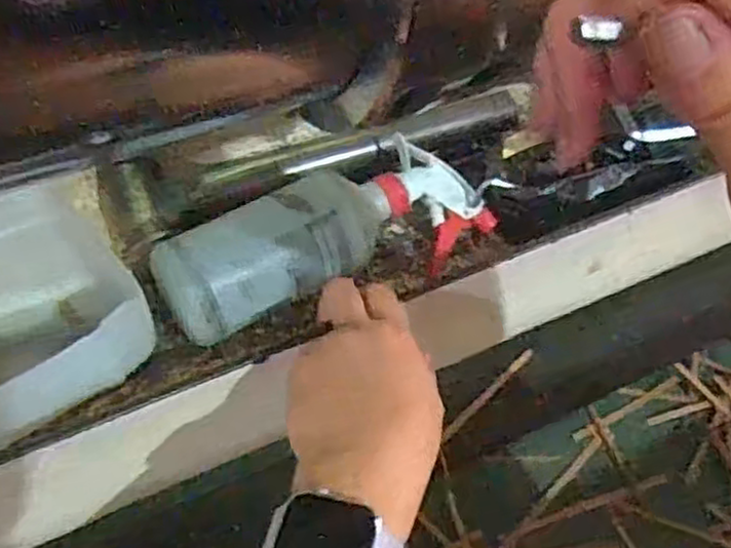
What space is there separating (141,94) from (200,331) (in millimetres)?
159

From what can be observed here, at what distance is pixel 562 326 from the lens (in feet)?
2.962

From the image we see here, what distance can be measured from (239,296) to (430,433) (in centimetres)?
14.6

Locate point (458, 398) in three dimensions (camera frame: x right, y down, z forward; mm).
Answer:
(107, 144, 856)

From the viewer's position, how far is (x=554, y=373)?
893mm

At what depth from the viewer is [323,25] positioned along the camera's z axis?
49.9 cm

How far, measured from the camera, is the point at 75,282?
0.504 meters

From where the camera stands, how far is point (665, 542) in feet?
2.631

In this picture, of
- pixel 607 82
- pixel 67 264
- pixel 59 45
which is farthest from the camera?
pixel 67 264

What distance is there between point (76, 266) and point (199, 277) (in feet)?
0.400

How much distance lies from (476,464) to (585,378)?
0.572 ft

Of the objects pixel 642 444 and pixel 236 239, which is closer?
pixel 236 239

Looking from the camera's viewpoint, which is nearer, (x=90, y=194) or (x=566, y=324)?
(x=90, y=194)

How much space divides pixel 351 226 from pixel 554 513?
0.510 meters

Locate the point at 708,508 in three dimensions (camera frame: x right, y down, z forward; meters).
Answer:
(0.384, 0.262, 0.822)

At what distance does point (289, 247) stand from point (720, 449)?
646 mm

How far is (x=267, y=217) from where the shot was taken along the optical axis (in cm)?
45.5

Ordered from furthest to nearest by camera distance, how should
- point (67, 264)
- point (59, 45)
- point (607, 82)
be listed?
point (67, 264) > point (59, 45) > point (607, 82)

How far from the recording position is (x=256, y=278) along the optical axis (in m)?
0.450

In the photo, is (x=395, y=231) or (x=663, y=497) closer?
(x=395, y=231)

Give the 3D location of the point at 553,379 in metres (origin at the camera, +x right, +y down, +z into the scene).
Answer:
(0.227, 0.127, 0.891)

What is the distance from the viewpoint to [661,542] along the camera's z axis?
0.802m

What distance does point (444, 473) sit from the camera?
83.7 centimetres
